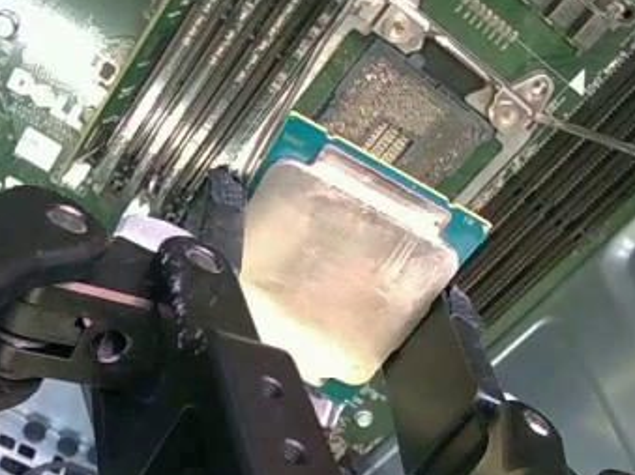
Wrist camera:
Camera distance of the thin silvery lever rod @ (x=634, y=150)? Answer: 25.9cm.
Which is farther away in this picture, pixel (x=62, y=389) or pixel (x=111, y=34)? Answer: Pixel (x=62, y=389).
For this image, is pixel (x=289, y=343) less than 8cm away from the camera? Answer: No.
What's the distance to pixel (x=555, y=322) from the camera position? Answer: 28.0cm.
